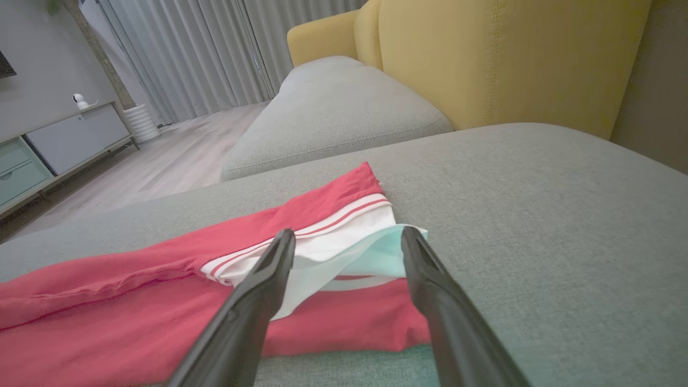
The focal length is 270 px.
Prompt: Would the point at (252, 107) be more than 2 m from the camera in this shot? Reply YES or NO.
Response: YES

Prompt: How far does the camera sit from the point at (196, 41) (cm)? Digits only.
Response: 304.5

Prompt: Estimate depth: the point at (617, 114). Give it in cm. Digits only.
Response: 51.3

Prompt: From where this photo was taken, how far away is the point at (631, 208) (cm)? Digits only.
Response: 19.9

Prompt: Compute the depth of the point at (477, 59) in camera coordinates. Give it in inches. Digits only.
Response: 19.3

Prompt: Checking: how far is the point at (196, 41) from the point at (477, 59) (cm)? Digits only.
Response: 368.5

